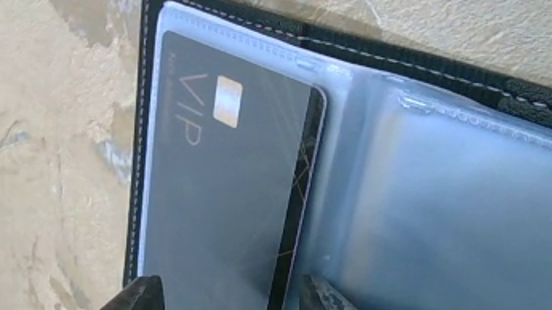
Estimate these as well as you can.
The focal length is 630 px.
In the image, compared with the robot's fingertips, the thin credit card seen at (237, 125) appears higher.
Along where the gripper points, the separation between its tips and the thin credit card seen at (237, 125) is 3.0 centimeters.
